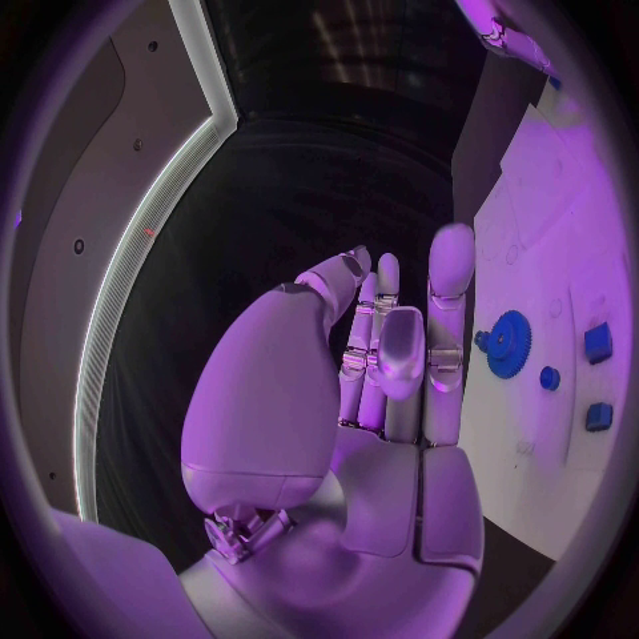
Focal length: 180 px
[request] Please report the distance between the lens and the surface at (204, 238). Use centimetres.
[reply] Approximately 74.0 cm
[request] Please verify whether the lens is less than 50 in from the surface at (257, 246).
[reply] Yes
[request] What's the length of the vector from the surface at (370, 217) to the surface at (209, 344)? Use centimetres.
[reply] Approximately 74.2 cm
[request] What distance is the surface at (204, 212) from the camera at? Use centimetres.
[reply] Approximately 78.7 cm
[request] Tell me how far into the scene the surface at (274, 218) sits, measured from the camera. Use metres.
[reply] Approximately 0.703 m
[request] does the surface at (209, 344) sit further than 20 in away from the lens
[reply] Yes
